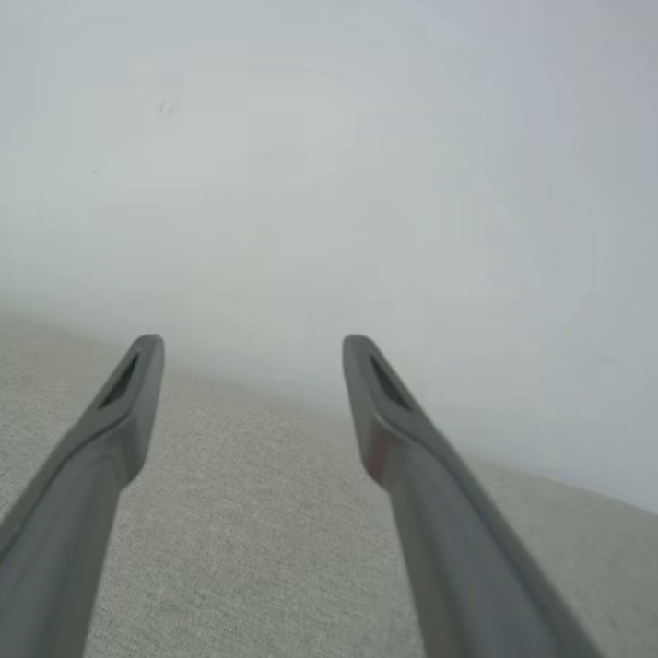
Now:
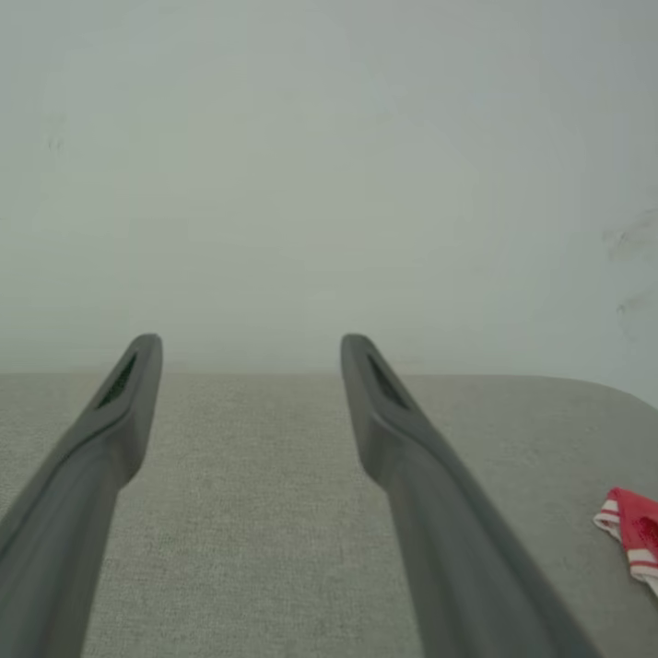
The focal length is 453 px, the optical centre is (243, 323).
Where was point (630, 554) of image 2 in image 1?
out of view
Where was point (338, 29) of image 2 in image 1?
[516, 46]
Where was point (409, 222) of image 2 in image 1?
[534, 286]
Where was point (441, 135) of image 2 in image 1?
[605, 197]
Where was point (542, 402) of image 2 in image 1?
[632, 552]
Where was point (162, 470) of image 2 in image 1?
[184, 511]
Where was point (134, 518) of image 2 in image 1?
[140, 565]
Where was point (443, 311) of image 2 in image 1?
[542, 392]
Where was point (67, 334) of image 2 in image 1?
[136, 303]
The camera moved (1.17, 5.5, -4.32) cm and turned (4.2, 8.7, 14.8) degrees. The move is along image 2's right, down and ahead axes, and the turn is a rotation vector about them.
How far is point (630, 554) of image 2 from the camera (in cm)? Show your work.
In image 1: out of view, so can't triangulate
Depth by eye ≈ 24.7 cm
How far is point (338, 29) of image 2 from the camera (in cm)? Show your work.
In image 1: (516, 46)
Lens distortion: too large to triangulate
Depth by eye ≈ 50.1 cm
